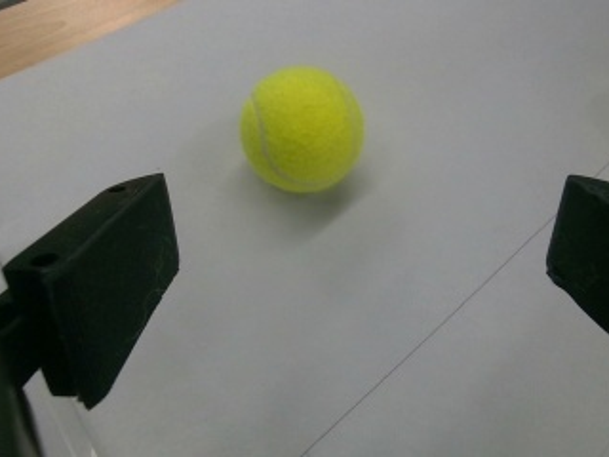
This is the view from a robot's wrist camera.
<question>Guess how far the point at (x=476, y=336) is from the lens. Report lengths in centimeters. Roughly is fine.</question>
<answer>21 cm</answer>
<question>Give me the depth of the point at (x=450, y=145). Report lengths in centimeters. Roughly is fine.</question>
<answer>26 cm</answer>
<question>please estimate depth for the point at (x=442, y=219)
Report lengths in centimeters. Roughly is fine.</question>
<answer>24 cm</answer>
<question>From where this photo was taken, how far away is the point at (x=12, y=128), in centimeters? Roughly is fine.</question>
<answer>27 cm</answer>
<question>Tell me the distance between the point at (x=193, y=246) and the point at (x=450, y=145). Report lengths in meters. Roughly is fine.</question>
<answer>0.17 m</answer>
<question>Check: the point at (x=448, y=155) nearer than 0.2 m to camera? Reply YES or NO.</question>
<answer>NO</answer>
